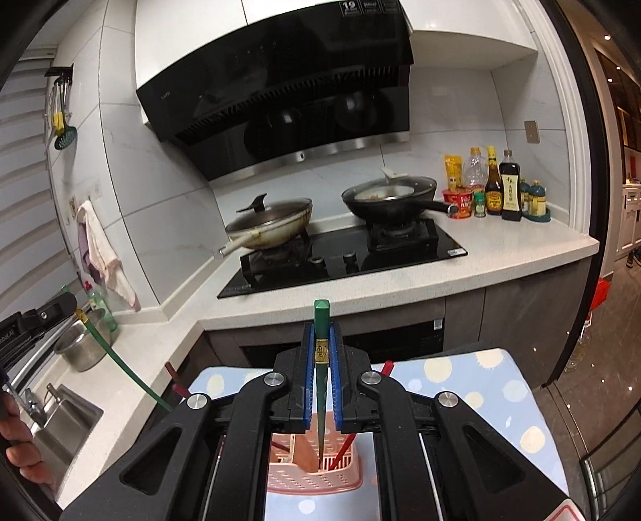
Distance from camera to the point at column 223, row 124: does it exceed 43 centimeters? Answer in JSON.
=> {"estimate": true}
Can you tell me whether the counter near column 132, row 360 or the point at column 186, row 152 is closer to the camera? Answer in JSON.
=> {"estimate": "counter near column 132, row 360"}
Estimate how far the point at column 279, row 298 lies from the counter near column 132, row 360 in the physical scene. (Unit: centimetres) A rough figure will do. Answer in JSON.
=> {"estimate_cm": 47}
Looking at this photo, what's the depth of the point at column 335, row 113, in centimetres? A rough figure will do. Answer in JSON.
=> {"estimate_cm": 77}
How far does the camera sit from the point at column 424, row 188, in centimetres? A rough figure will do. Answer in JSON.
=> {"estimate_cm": 69}
